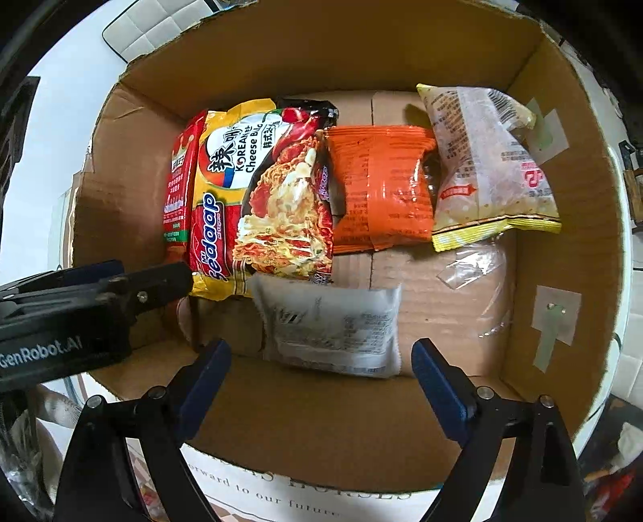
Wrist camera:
<question>Work out how far the spot at (443, 404) is from the camera's viewpoint. Give it in inches. Return JSON.</question>
<answer>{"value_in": 2.9}</answer>
<question>closer to camera: the spot at (273, 162) or the spot at (330, 426)? Return JSON.</question>
<answer>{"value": "spot at (330, 426)"}</answer>
<question>Guess how far the spot at (465, 407) is from the lens. Give it in inches. Return JSON.</question>
<answer>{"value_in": 2.4}</answer>
<question>Q: distance between the spot at (302, 354) and the spot at (380, 247), in inches? Return JSON.</question>
<answer>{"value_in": 3.4}</answer>
<question>Tell me how far into the scene the spot at (334, 263) sits, measured from the camera. Give it in inches. Return JSON.</question>
<answer>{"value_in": 7.1}</answer>
